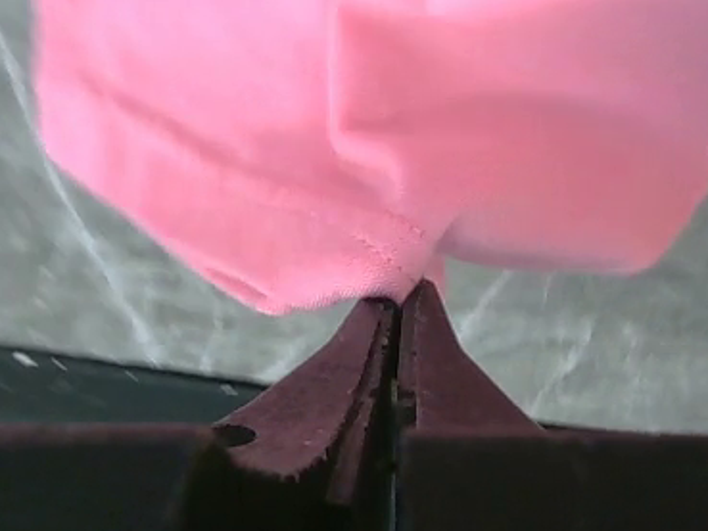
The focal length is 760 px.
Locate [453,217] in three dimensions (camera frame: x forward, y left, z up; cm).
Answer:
(17.6, -2.4, 1.1)

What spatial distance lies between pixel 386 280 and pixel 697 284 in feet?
0.36

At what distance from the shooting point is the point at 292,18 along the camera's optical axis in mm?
171

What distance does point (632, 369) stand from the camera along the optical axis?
0.24 meters

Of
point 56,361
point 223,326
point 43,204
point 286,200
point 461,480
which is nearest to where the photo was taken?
point 461,480

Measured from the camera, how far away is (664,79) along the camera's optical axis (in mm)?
162

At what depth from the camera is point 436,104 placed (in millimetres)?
169

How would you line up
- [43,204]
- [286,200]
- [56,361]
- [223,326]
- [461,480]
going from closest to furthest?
[461,480]
[286,200]
[43,204]
[223,326]
[56,361]

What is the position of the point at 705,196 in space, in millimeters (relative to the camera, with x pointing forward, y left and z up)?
(189, -92, 18)

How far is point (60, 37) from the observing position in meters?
0.19

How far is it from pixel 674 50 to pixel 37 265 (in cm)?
20.9

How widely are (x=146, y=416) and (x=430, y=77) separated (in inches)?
7.61

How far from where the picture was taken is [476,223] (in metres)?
0.18

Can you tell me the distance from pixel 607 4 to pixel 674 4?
0.01 meters

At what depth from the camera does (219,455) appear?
39 millimetres

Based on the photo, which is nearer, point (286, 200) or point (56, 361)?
point (286, 200)

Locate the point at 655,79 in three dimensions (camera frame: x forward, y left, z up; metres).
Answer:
(0.162, -0.068, 0.042)

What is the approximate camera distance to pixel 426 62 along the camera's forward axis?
6.55 inches

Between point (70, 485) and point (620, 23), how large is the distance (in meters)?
0.15

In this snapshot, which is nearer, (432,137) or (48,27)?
(432,137)

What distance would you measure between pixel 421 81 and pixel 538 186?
37mm

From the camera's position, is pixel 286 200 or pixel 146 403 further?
pixel 146 403

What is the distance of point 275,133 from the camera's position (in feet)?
0.61
